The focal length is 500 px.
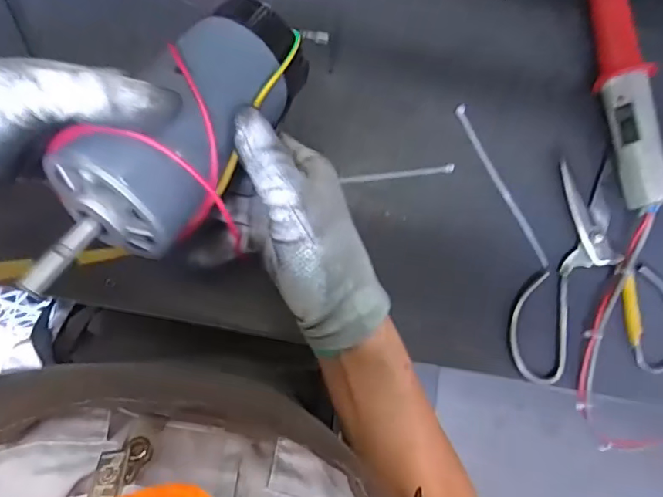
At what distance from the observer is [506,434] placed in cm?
123.7

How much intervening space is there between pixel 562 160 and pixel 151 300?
0.348m

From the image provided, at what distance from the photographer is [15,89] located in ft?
0.690

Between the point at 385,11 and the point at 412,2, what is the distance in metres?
0.026

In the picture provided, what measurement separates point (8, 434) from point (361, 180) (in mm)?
288

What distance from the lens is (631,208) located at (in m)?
0.413

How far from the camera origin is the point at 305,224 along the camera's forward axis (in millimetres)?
264

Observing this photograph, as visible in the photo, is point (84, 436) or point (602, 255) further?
point (602, 255)

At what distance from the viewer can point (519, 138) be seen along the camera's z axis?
42.7cm

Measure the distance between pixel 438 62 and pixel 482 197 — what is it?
0.118 m

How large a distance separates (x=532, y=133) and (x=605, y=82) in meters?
0.067

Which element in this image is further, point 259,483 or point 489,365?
point 489,365

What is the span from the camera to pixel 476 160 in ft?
1.381

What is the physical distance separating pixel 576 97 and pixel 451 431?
1.049 m

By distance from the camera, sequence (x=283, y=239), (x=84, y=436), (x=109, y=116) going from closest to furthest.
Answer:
1. (x=84, y=436)
2. (x=109, y=116)
3. (x=283, y=239)

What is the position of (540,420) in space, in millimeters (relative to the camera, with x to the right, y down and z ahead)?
(482, 400, 1175)

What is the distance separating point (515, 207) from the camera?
425 millimetres

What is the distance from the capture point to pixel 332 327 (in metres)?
0.283

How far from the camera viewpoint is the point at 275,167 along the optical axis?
0.269 metres

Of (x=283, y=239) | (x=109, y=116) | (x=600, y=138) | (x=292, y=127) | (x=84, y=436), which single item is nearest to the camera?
(x=84, y=436)

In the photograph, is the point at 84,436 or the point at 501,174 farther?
the point at 501,174

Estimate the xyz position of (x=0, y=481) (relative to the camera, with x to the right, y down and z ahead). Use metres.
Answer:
(-0.119, 0.084, 0.175)

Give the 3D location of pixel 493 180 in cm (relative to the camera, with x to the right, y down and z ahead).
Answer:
(13.3, -5.5, 42.4)
